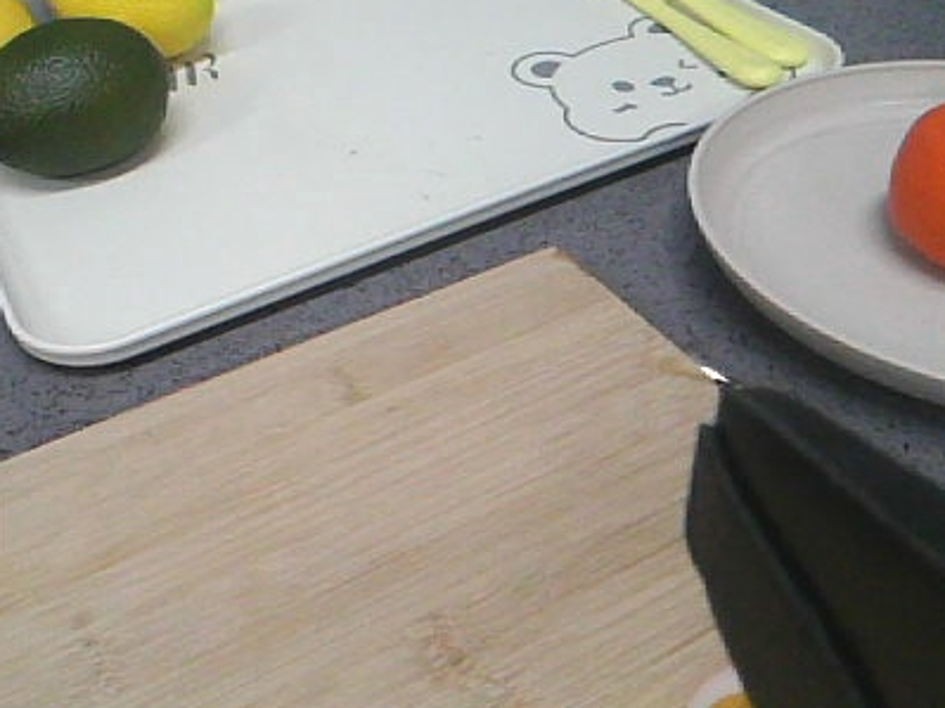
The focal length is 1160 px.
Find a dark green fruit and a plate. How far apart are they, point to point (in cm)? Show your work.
Dark green fruit: pixel (67, 100), depth: about 47.3 cm
Plate: pixel (789, 171), depth: about 46.9 cm
Gap across the image: about 29.2 cm
Depth gap = 47.3 - 46.9 = 0.4 cm
Straight-line distance = sqrt(gap across the image^2 + depth gap^2) = sqrt(29.2^2 + 0.4^2) = 29.2 cm
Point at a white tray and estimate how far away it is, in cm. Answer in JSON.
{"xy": [399, 88], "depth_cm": 55.4}
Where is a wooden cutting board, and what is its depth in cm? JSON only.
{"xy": [373, 574], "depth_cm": 30.8}
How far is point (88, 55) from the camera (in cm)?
47.8
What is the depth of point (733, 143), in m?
0.467
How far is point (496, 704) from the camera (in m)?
0.275
